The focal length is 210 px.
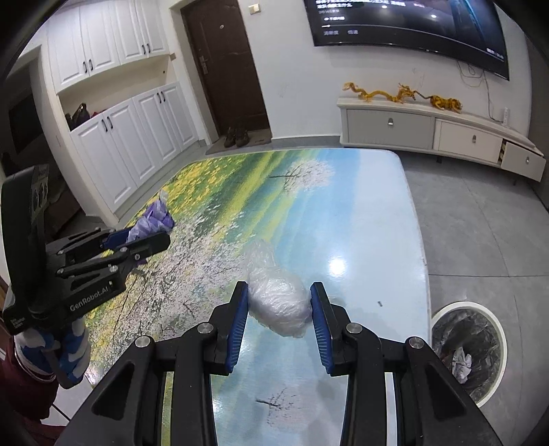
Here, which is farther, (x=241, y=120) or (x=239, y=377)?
(x=241, y=120)

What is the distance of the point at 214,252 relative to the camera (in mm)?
286

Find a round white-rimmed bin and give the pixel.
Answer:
[468,353]

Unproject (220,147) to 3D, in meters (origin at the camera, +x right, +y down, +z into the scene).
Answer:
(-0.652, -0.954, 2.153)

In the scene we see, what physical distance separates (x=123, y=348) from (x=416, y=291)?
1.172 feet

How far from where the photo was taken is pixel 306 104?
1399 millimetres

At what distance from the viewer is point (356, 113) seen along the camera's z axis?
107.3 centimetres

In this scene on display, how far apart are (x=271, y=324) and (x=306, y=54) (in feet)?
5.449

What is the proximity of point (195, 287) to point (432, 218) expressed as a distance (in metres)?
1.046

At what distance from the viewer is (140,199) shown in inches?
67.26

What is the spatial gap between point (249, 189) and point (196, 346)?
345 millimetres

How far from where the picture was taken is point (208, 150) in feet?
7.176

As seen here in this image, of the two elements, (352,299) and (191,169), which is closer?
(352,299)

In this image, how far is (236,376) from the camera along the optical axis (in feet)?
0.526

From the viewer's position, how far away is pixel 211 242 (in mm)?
301

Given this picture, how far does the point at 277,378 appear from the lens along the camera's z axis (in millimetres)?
154

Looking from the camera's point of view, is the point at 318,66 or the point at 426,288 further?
the point at 318,66

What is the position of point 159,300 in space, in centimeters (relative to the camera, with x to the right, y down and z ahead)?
(-16.0, 8.9, 24.0)
